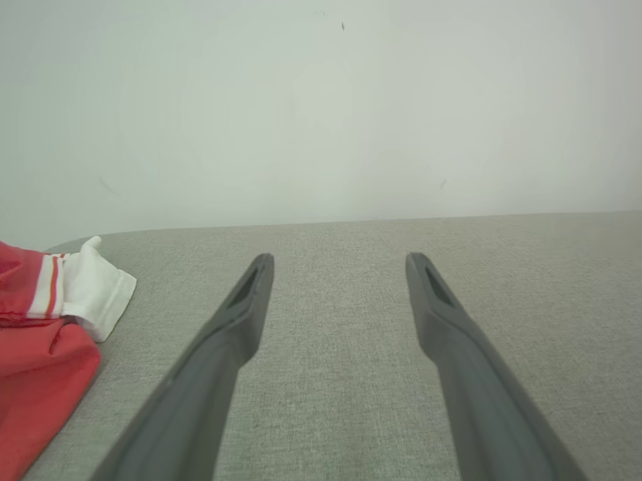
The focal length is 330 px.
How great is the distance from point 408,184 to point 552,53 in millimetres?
312

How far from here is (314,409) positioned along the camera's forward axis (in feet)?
0.623

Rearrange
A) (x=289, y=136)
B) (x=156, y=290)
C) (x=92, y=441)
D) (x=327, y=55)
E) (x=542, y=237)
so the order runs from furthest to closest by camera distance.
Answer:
(x=289, y=136) → (x=327, y=55) → (x=542, y=237) → (x=156, y=290) → (x=92, y=441)

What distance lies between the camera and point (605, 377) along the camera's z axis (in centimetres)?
19.7

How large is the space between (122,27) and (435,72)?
1.561 ft

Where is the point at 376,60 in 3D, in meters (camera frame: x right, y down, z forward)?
(0.088, -0.282, 0.504)

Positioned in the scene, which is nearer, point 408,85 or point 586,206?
point 408,85

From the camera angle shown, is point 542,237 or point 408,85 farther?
point 408,85

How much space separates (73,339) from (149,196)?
1.385ft

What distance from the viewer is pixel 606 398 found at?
184 mm

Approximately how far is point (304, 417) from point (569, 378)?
0.178m

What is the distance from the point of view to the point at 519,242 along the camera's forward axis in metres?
0.363

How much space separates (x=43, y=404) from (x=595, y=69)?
813 millimetres

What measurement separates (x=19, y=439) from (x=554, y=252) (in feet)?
1.533

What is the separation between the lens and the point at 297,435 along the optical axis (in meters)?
0.178

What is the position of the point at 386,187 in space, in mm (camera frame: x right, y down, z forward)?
(121, -97, 589)

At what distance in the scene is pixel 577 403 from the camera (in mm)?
183

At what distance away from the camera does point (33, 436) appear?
0.171 m

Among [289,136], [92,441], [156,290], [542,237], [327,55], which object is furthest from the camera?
[289,136]

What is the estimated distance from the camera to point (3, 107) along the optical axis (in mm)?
503

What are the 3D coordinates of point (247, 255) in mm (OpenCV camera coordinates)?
(-80, 17, 355)

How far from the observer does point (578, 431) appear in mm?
169

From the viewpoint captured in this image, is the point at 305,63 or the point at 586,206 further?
the point at 586,206
